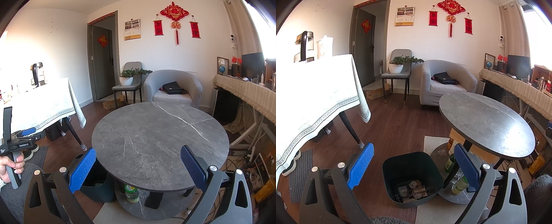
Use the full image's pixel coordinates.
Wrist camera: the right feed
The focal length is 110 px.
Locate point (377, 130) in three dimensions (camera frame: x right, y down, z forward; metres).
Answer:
(-0.355, 0.168, 1.022)

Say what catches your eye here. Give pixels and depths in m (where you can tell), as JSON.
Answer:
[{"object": "round grey marble table", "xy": [488, 124], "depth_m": 0.280}, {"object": "dark green trash bin", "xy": [412, 177], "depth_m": 0.571}, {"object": "white cloth", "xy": [316, 96]}, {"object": "grey armchair", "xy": [427, 93], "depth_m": 1.236}, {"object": "plant", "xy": [396, 72], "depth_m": 1.463}]

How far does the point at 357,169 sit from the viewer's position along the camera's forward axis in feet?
0.236

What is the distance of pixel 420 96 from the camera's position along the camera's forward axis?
1.319m

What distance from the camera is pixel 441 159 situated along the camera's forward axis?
0.603 meters

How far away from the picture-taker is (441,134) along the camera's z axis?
1.011 metres

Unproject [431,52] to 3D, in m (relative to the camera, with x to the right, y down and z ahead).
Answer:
(0.307, -1.013, 1.537)

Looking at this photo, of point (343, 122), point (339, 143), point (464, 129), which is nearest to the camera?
point (464, 129)

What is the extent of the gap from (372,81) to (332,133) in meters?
2.191

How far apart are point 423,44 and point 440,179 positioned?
1804mm

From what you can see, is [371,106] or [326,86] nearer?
[326,86]

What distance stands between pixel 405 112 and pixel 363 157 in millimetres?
1291

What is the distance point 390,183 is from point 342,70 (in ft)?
2.097

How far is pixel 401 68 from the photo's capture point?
144.9 centimetres

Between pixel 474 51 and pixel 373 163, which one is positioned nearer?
pixel 373 163

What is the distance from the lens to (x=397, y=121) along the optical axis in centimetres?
118.9

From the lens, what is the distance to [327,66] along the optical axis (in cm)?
30.9

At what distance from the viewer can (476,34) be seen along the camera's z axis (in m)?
1.193
